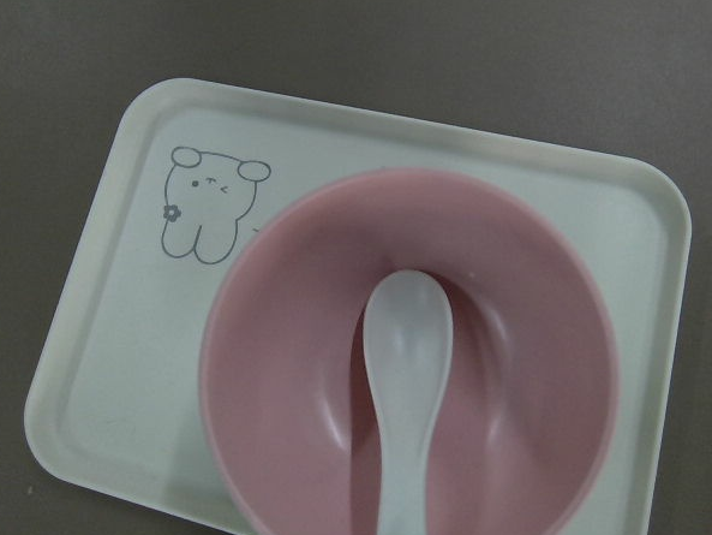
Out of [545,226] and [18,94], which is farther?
[18,94]

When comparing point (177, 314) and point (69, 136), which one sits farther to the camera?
point (69, 136)

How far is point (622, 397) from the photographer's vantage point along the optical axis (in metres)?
0.264

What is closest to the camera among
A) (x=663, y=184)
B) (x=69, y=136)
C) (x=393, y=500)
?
(x=393, y=500)

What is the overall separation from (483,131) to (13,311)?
0.275 metres

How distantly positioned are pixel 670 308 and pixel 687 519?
0.097 meters

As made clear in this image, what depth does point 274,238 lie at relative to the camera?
0.204m

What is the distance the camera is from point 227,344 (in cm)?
20.4

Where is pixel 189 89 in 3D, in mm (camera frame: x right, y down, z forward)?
(-95, -101, 317)

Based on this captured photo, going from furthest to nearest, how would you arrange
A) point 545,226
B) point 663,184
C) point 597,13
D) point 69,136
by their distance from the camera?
point 69,136 → point 597,13 → point 663,184 → point 545,226

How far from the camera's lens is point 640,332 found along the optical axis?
0.269 meters

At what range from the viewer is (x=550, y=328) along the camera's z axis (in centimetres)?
22.1

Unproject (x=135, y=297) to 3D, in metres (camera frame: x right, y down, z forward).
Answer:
(-0.119, 0.016, 0.301)

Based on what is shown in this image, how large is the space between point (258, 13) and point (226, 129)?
0.075m

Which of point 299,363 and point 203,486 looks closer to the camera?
point 299,363

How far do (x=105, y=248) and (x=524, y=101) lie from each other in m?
0.242

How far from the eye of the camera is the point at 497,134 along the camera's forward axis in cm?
29.7

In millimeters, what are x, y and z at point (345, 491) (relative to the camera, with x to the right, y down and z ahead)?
(-4, 91, 228)

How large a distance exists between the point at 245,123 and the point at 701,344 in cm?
26.4

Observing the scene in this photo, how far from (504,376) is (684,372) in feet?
0.319

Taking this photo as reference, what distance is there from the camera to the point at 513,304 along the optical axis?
0.759 feet

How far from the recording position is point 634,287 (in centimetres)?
27.3

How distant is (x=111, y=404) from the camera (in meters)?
0.291
